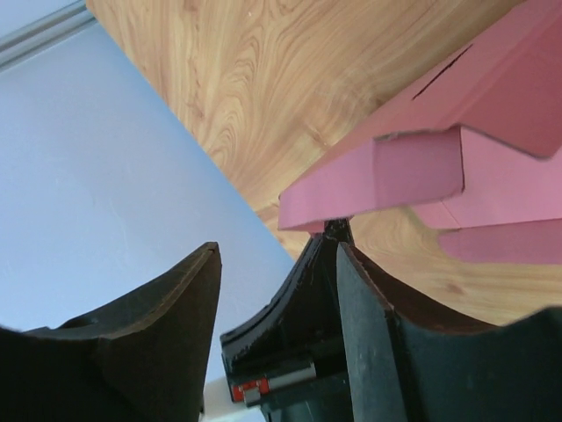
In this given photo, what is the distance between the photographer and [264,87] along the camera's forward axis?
34.5 cm

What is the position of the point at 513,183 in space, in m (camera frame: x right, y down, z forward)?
(0.128, -0.015, 0.206)

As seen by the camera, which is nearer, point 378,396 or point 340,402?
point 378,396

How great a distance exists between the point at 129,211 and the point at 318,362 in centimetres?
49.9

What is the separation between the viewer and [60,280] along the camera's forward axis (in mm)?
589

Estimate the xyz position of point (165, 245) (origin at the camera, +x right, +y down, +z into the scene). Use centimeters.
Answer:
(-19.6, 5.9, 63.8)

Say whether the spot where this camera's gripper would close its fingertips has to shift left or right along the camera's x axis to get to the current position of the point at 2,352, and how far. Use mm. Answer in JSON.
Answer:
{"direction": "left", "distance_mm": 22}

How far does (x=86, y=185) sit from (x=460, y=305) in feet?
1.877

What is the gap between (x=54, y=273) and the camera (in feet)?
1.929

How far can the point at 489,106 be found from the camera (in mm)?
85

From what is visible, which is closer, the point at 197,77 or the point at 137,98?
the point at 197,77

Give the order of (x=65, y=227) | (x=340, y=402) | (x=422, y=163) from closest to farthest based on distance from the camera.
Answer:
1. (x=422, y=163)
2. (x=340, y=402)
3. (x=65, y=227)

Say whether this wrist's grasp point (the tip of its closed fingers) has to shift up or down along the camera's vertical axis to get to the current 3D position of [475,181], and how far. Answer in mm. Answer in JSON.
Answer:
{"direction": "up", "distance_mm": 35}

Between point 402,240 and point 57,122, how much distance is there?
1.912 ft

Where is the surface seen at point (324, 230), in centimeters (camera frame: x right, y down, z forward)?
(2.9, 1.3, 25.2)

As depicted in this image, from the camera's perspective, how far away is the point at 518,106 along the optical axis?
0.277 ft

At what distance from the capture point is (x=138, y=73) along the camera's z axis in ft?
2.168

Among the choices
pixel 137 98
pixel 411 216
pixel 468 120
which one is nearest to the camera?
pixel 468 120

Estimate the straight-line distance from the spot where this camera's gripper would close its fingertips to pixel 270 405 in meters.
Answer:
0.108

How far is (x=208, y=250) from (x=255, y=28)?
0.226 m

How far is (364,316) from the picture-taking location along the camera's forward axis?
0.320 feet

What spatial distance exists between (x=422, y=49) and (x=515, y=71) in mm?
121

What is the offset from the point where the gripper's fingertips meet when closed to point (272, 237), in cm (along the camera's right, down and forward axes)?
(-0.8, 3.1, 53.6)

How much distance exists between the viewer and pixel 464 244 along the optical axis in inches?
10.28

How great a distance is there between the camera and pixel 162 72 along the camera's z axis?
53.5 cm

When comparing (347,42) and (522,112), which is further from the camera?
(347,42)

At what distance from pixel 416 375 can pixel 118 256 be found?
0.627 m
